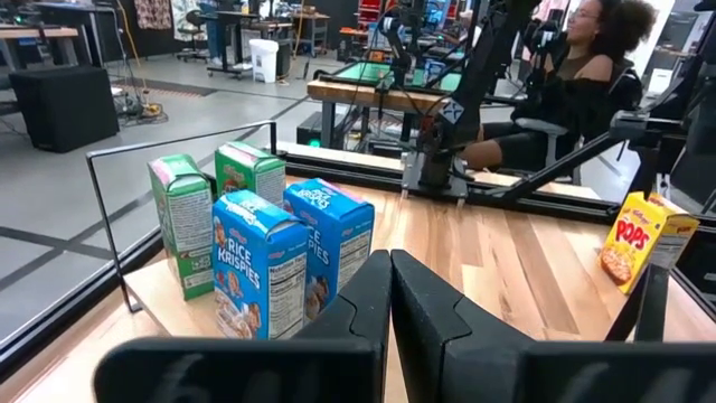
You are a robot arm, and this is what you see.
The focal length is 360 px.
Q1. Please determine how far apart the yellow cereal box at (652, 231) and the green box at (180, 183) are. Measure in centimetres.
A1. 53.7 centimetres

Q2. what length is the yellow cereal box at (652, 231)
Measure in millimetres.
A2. 125 millimetres

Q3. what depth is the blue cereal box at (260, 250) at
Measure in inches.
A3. 9.9 inches

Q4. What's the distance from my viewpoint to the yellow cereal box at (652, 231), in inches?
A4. 17.6 inches

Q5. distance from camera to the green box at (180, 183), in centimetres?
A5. 30.3 centimetres

